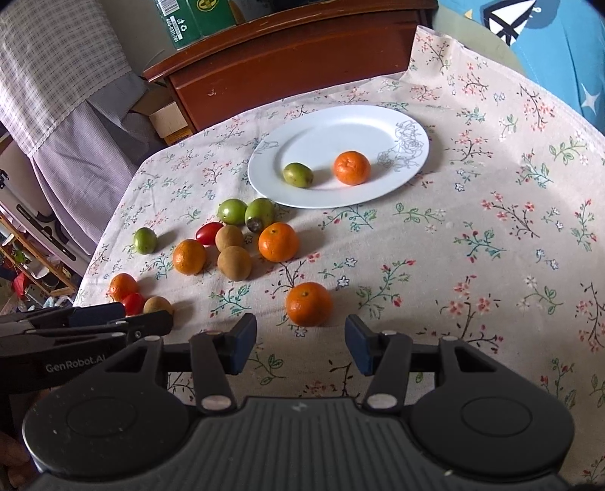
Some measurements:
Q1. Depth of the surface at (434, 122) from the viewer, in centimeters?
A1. About 30.0 cm.

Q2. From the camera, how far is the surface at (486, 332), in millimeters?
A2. About 144 mm.

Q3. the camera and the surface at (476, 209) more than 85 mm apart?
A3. Yes.

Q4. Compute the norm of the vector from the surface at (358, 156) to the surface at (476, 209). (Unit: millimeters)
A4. About 116 mm.

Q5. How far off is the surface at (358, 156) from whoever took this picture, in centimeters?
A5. About 24.0 cm.

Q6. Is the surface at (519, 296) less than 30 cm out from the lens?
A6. Yes.

